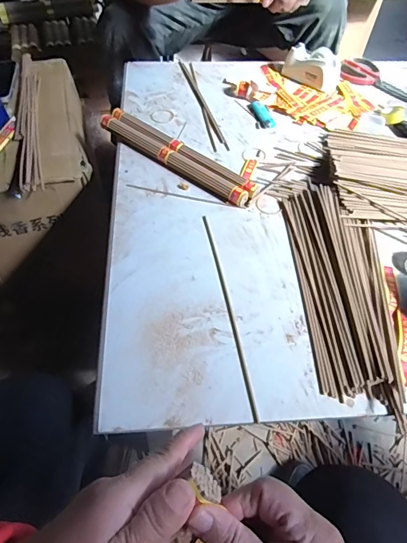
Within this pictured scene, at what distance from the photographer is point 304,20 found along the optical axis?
102.7 cm

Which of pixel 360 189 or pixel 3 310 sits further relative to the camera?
pixel 3 310

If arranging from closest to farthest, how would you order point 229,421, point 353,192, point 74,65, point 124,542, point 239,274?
point 124,542 < point 229,421 < point 239,274 < point 353,192 < point 74,65

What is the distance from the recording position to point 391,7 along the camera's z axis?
2137 mm

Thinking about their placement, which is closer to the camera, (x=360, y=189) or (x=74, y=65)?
(x=360, y=189)

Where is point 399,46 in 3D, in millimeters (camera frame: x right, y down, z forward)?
(928, -1061, 1889)

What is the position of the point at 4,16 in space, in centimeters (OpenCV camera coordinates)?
(-61.8, -79.0, 124.0)

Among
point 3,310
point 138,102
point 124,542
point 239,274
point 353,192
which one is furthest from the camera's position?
point 3,310

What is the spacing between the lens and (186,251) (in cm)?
58.1

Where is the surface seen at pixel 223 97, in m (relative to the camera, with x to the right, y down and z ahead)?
(0.040, -0.358, 0.822)

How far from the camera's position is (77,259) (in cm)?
103.0

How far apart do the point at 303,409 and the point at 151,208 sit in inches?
14.49

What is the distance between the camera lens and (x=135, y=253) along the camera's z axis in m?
0.577

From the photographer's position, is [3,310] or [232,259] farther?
[3,310]

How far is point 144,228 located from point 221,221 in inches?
4.69

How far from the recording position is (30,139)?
744 mm

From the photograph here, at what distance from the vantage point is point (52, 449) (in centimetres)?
46.4

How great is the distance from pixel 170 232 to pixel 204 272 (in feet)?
0.300

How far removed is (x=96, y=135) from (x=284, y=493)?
1335 millimetres

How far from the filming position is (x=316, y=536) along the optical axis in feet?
0.699

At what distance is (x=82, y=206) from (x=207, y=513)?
0.858 metres

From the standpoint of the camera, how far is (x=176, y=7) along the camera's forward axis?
1015mm

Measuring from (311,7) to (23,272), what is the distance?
3.220ft
